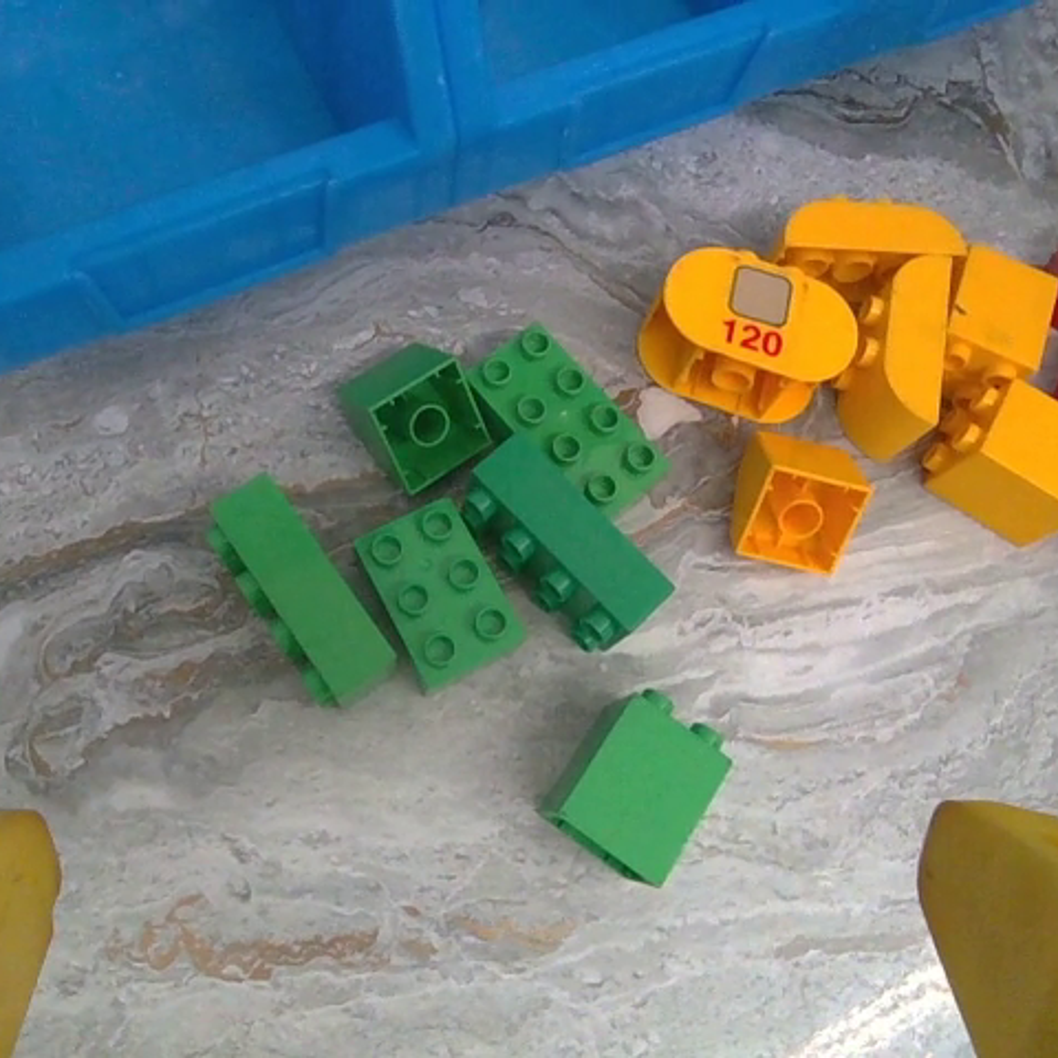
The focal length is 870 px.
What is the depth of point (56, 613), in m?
0.25
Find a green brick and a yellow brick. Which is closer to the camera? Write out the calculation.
Green brick: pixel (292, 585), depth ≈ 23.0 cm
Yellow brick: pixel (801, 490), depth ≈ 26.3 cm
Compare the depths: 23.0 < 26.3
Answer: green brick
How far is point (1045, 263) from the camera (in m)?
0.33
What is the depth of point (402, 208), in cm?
26.9
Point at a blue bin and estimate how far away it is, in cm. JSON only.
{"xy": [67, 170], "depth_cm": 29.6}
